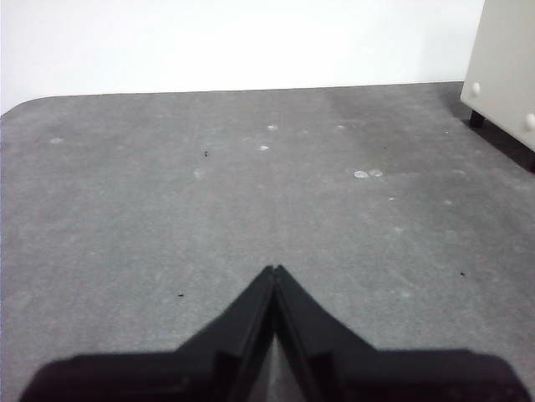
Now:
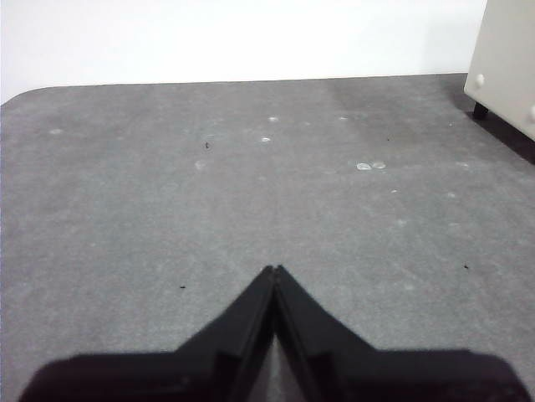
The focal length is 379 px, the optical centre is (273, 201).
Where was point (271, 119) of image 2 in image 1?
[270, 127]
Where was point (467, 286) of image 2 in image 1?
[464, 293]
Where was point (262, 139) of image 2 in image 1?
[261, 147]
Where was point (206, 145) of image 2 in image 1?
[206, 153]
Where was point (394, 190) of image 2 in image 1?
[391, 198]
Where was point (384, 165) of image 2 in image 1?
[381, 173]
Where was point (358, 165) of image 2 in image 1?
[355, 173]
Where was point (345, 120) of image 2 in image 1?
[343, 128]
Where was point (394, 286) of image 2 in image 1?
[391, 294]
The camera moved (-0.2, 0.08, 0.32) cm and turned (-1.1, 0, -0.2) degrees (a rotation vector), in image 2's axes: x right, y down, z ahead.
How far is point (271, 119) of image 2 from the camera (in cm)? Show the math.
Same point in image 1: (270, 127)
Lens distortion: small
With the camera's turn undone = (270, 127) rotated by (1.1, 0, 0.2) degrees = (270, 119)
Disparity in x = 270 - 271 = -1 px, too small to triangulate
Estimated depth ≈ 56.4 cm
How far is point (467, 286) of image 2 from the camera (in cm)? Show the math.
Same point in image 1: (464, 293)
Lens distortion: small
With the camera's turn undone = (464, 293) rotated by (1.1, 0, 0.2) degrees = (463, 286)
Disparity in x = 463 - 467 = -4 px, too small to triangulate
Estimated depth ≈ 28.2 cm
